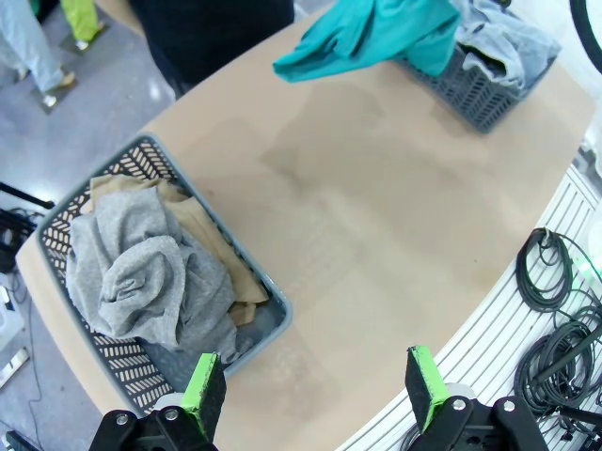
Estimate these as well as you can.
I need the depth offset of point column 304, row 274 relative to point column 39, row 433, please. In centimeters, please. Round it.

-64

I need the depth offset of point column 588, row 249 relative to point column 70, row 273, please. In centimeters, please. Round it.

29

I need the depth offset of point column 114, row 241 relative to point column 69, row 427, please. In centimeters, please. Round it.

-84

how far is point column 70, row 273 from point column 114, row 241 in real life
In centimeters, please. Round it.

9

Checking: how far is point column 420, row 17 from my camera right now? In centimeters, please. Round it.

22

